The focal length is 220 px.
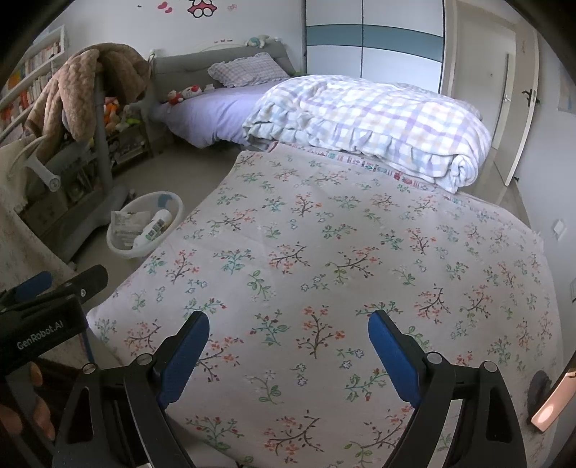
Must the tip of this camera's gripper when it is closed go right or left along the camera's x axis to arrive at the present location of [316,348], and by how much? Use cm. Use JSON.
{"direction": "right", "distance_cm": 2.7}

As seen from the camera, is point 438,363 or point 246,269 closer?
point 438,363

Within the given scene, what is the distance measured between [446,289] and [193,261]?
0.36m

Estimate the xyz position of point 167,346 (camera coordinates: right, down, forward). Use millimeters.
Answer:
(-50, 39, 75)

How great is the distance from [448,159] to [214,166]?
1.18 metres

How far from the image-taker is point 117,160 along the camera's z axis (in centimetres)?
122.0

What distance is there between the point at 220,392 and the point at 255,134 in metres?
0.67

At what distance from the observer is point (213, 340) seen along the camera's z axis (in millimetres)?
218

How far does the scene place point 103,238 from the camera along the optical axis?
806 millimetres

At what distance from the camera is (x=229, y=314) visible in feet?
0.79

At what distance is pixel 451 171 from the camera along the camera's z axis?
342 mm

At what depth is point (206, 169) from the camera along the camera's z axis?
3.805 feet

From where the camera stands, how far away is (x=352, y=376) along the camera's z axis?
0.19m

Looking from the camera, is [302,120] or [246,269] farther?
[302,120]

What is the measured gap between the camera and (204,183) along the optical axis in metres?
1.05

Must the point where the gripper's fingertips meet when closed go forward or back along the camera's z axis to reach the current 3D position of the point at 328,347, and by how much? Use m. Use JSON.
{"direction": "forward", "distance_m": 0.084}

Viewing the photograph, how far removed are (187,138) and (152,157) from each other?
0.56m

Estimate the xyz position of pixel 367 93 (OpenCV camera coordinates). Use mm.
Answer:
(204, -416, 443)

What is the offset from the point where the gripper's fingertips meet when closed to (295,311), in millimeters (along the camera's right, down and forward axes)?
(6, 29, 114)

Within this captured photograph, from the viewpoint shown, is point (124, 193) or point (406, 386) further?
point (124, 193)

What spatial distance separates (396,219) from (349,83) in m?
0.49

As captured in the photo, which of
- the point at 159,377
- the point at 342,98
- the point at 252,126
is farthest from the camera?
the point at 252,126

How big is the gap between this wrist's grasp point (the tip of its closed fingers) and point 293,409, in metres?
0.12

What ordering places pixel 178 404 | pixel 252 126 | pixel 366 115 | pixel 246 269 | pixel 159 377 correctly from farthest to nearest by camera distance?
1. pixel 252 126
2. pixel 366 115
3. pixel 246 269
4. pixel 178 404
5. pixel 159 377

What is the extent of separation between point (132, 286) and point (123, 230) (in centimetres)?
19.3

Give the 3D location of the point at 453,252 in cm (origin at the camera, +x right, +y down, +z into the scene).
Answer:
(26.7, -0.1, 29.0)

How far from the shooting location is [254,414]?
0.17 m
